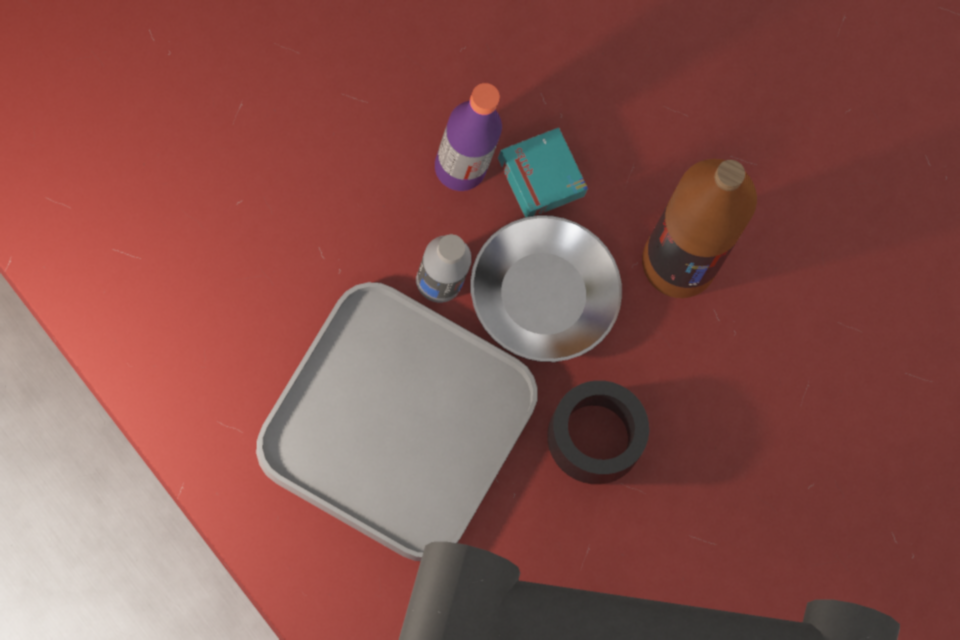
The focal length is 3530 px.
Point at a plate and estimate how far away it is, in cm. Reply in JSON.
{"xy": [546, 288], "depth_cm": 403.3}
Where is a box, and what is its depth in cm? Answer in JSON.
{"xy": [542, 173], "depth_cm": 404.6}
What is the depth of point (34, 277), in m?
3.966
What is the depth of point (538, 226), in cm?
403.7
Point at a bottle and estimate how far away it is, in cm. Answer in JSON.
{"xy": [443, 268], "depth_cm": 392.5}
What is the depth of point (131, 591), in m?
4.579
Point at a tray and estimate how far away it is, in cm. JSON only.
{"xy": [396, 420], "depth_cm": 396.7}
